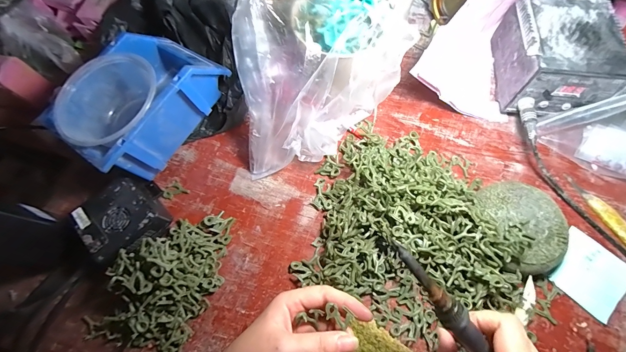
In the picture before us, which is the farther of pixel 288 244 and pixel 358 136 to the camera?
pixel 358 136

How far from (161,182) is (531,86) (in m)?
0.488

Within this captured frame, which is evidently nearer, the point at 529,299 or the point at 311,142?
the point at 529,299

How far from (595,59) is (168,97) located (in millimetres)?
483

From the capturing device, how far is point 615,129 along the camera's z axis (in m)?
0.369

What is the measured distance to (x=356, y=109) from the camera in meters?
0.406

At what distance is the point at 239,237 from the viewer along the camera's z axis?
376 mm

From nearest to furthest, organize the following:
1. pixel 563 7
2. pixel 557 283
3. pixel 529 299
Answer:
pixel 529 299 < pixel 557 283 < pixel 563 7

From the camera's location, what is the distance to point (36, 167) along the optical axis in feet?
3.223

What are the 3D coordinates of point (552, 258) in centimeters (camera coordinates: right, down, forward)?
(25.7, 8.8, 31.8)

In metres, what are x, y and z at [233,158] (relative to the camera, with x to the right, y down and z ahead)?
(-0.110, -0.024, 0.415)

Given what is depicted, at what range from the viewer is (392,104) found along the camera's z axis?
0.433 metres

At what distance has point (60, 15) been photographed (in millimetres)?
487

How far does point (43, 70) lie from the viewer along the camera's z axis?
47.8 centimetres

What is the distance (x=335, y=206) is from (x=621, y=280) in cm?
33.4

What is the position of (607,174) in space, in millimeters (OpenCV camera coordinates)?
(383, -3, 382)

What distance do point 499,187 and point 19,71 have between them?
669mm

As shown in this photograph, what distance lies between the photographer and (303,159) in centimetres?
40.3

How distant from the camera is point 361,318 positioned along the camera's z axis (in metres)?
0.269

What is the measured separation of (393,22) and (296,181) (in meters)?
0.220

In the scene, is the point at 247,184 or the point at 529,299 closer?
the point at 529,299

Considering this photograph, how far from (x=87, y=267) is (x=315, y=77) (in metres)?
0.347

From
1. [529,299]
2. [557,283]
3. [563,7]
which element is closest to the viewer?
[529,299]
